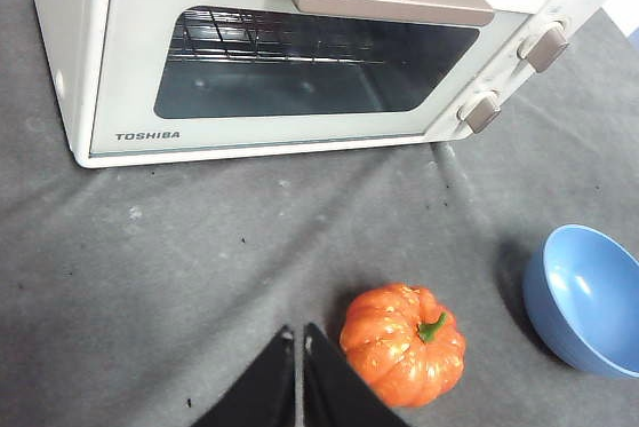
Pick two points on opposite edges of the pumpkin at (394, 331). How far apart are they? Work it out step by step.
Physical span ≈ 8.2 cm
Endpoints: (361, 294), (447, 391)
Span in pixels = √((447 − 361)² + (391 − 294)²) = 130 px
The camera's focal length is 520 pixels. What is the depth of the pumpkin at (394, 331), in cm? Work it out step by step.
Distance from the camera = focal length × physical span / span in pixels = 520 × 8.2 / 130 = 32.8 cm
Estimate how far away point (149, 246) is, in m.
0.35
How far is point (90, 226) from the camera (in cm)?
34.2
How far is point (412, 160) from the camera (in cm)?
50.8
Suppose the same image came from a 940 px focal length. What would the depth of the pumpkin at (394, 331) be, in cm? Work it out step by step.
Distance from the camera = focal length × physical span / span in pixels = 940 × 8.2 / 130 = 59.3 cm
